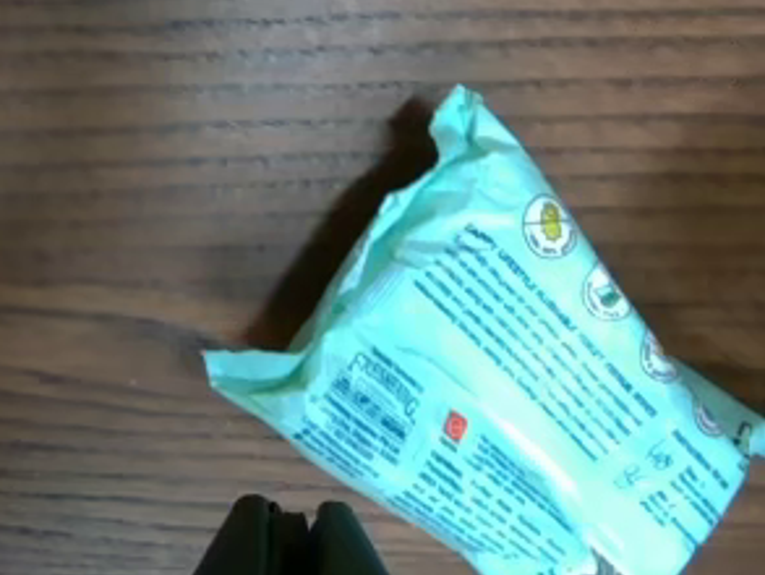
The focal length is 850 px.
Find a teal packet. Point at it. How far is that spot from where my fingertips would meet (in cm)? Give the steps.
Where the fingertips would meet: at (283, 543), depth ≈ 9.5 cm
Teal packet: at (479, 388), depth ≈ 17.6 cm
Ahead = object depth - fingertip depth = 17.6 - 9.5 = 8.1 cm
Right of the fingertips ≈ 4.0 cm
Down from the fingertips ≈ -0.4 cm
Total distance = sqrt(ahead^2 + right^2 + down^2) = sqrt(8.1^2 + 4.0^2 + (-0.4)^2) = 9.0 cm
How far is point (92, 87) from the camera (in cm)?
17.5
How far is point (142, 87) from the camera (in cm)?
17.7
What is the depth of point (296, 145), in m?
0.184
